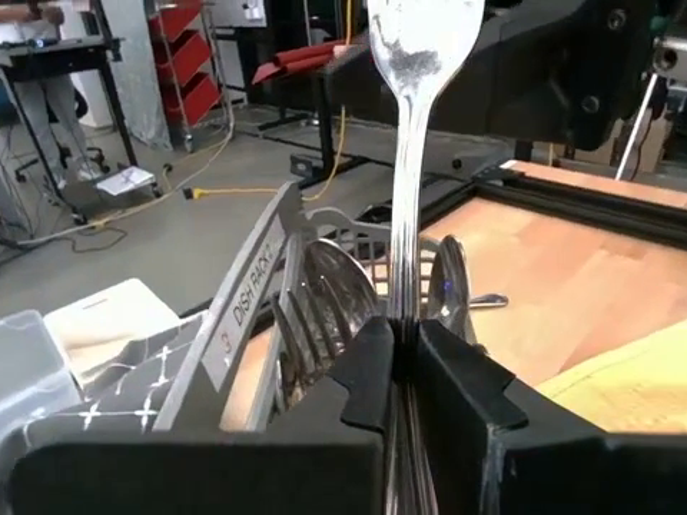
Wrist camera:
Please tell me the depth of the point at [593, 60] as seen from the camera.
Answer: The point at [593, 60] sits 140 millimeters from the camera.
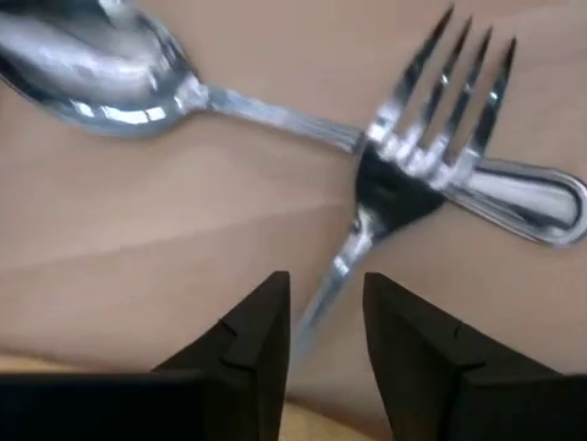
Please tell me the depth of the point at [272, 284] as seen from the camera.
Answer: The point at [272, 284] sits 91 millimeters from the camera.
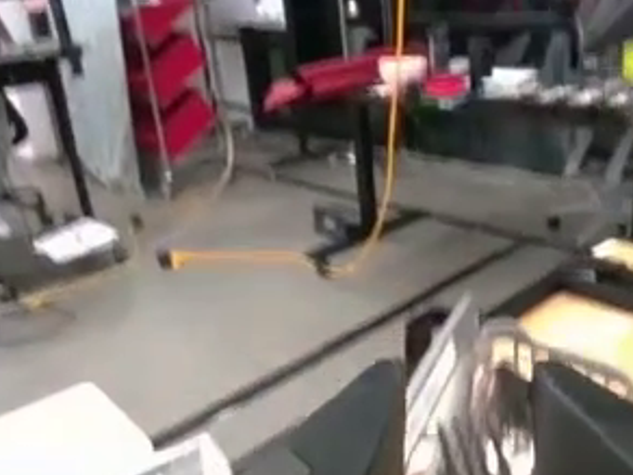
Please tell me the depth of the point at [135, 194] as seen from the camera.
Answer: The point at [135, 194] sits 4486 millimeters from the camera.
